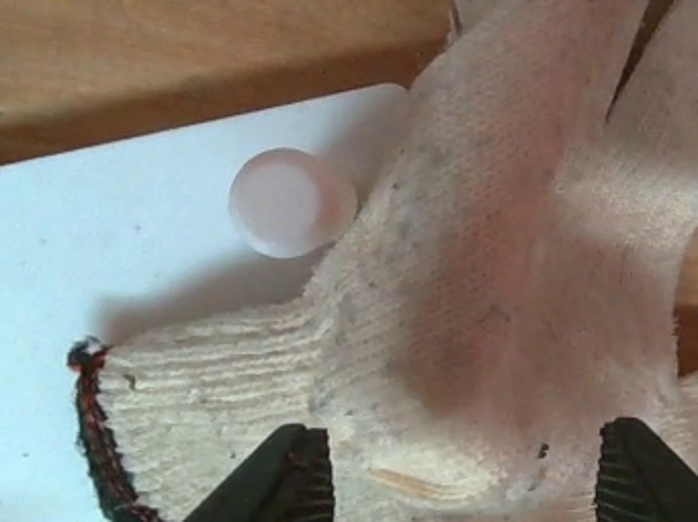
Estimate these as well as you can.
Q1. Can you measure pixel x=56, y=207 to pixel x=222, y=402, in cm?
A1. approximately 5.1 cm

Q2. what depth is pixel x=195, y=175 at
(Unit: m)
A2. approximately 0.158 m

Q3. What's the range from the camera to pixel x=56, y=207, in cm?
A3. approximately 16.1 cm

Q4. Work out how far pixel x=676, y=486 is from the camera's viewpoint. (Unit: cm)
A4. approximately 7.2 cm

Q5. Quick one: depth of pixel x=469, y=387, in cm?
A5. approximately 12.1 cm

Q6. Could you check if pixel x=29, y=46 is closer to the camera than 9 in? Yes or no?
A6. yes

